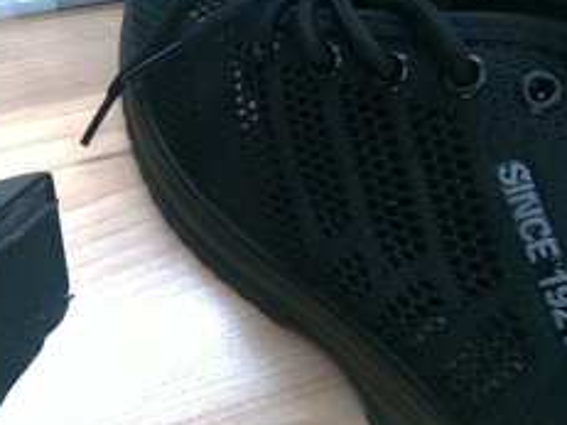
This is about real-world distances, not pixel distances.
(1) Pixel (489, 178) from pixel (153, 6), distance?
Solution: 12.6 centimetres.
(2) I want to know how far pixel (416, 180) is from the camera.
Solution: 12.7 centimetres.
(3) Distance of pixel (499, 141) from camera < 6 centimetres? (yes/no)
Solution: No.
